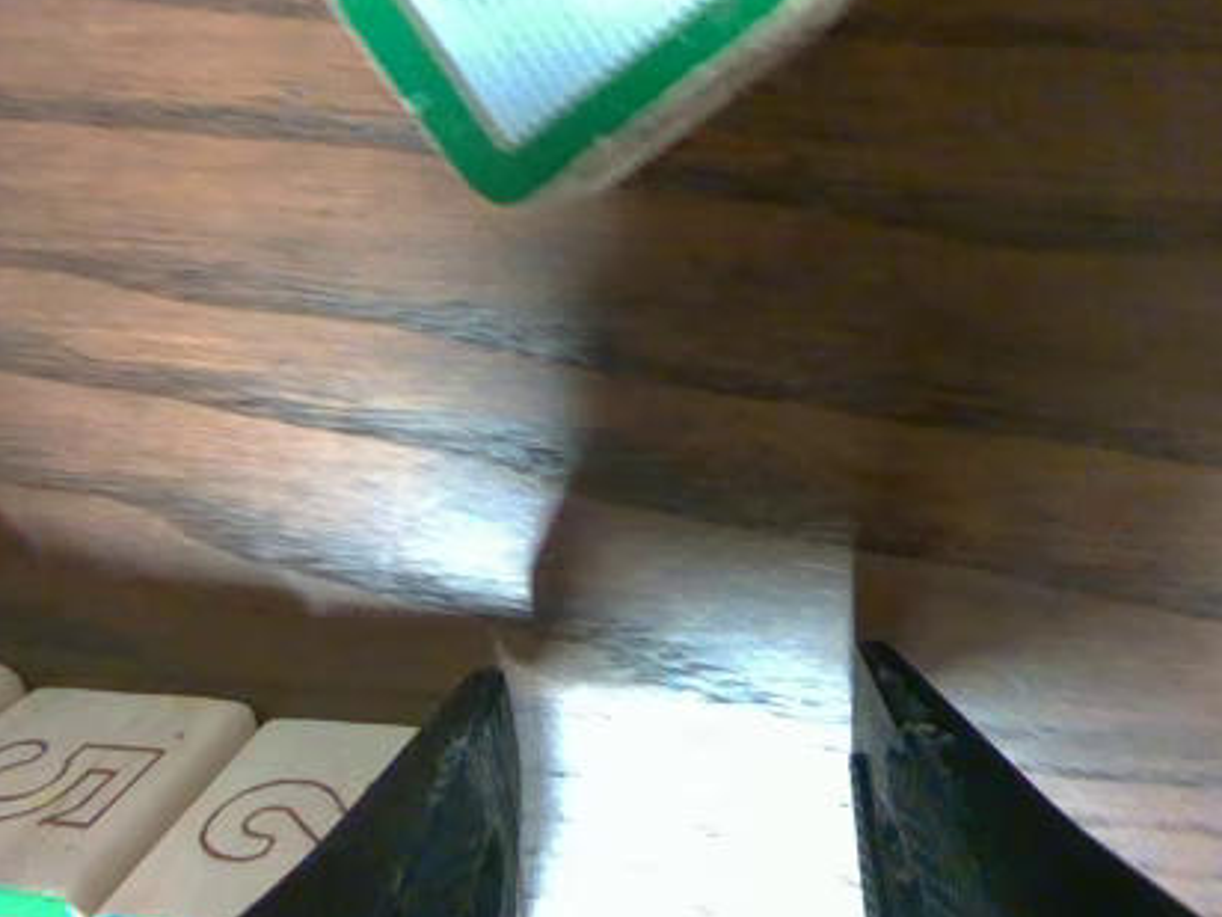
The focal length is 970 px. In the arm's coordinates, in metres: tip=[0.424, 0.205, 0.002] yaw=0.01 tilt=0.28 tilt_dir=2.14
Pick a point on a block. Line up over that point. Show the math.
Block: at (10, 838)
Spot straight below the gripper: (659, 697)
Gap right in the image ≈ -0.056 m
Gap up in the image ≈ -0.005 m
Image right, in the arm's axes = (cos(yaw), sin(yaw)) = (cos(0.01), sin(0.01)) = (1.000, 0.010)
Image up, in the arm's axes = (-sin(yaw), cos(yaw)) = (-0.010, 1.000)
Move = gap right × image right + gap up × image up = -0.056 × (1.000, 0.010) + (-0.005) × (-0.010, 1.000) = (-0.056, -0.006) m
Target = tip + move = (0.424, 0.205) + (-0.056, -0.006) = (0.368, 0.199) m
Length of the move = √((-0.056)² + (-0.006)²) = 0.056 m
Lined up before moving (within 0.02 m)? 0.056 ≥ 0.02, so no
